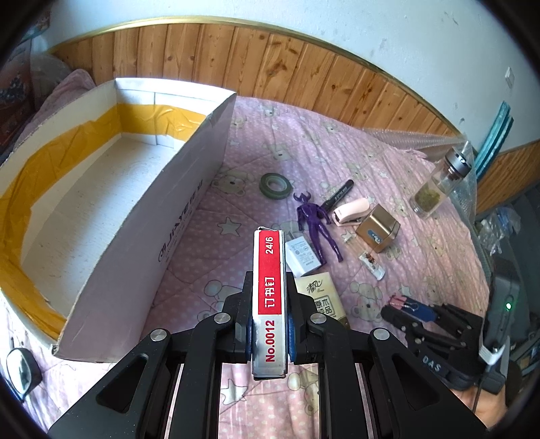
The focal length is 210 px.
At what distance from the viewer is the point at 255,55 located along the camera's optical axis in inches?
16.21

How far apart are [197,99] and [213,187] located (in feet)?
0.42

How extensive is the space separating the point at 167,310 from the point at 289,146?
0.36m

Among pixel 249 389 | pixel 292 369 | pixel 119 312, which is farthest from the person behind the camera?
pixel 292 369

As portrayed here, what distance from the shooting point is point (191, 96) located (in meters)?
0.23

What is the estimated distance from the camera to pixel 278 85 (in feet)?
1.60

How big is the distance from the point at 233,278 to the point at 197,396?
0.575ft

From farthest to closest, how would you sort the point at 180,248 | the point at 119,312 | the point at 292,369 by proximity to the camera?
the point at 180,248 → the point at 292,369 → the point at 119,312

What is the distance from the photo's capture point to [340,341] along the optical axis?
0.06 metres

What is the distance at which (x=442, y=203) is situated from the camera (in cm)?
50.1

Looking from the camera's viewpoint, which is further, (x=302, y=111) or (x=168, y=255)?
(x=302, y=111)

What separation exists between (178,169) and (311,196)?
0.23 meters

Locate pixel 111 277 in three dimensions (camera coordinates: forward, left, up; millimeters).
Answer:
(88, 85, -29)

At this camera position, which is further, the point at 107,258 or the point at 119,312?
the point at 119,312

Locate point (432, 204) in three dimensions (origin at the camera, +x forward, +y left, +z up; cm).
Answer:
(37.5, -38.8, 4.5)

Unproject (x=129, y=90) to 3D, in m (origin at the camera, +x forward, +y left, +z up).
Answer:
(0.222, 0.216, 0.209)

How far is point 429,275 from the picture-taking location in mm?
297

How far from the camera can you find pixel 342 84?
1.555ft

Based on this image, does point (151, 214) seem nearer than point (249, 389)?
Yes

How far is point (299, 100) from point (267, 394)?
648 mm

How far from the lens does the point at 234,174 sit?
30.9cm

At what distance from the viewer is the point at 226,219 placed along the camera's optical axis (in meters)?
0.26

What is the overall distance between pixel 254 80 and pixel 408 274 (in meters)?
0.58
